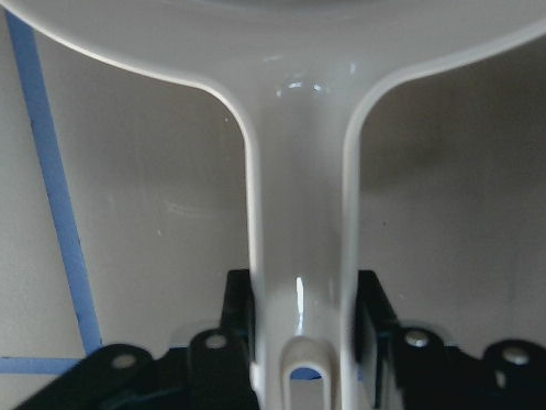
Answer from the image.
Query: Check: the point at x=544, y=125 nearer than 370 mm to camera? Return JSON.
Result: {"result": true}
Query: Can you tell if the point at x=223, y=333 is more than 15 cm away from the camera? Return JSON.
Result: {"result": false}
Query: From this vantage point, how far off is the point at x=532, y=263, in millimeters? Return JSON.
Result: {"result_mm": 211}
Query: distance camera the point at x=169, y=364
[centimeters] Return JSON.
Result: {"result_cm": 11.1}
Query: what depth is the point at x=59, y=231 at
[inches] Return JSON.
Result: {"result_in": 8.9}
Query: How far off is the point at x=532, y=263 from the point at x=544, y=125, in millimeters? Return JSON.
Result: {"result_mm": 57}
